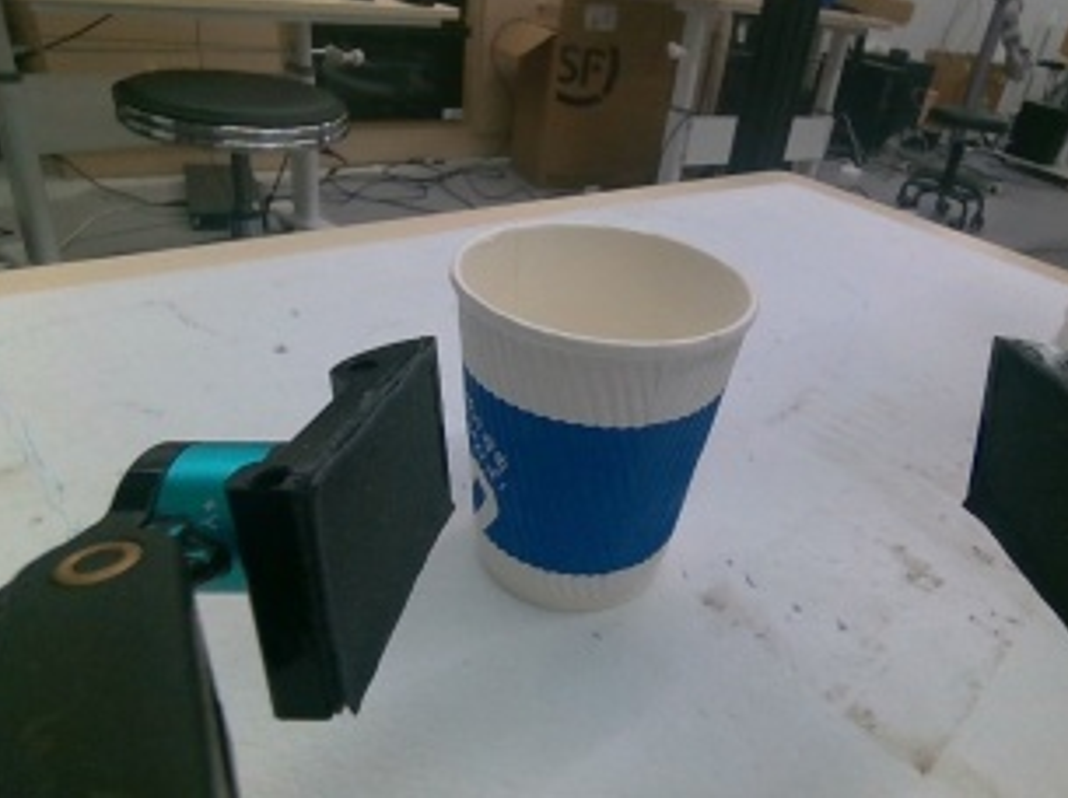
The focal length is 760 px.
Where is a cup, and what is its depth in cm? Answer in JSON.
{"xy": [604, 421], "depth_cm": 17.3}
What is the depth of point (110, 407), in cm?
26.2
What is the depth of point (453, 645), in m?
0.200
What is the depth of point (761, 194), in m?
0.658
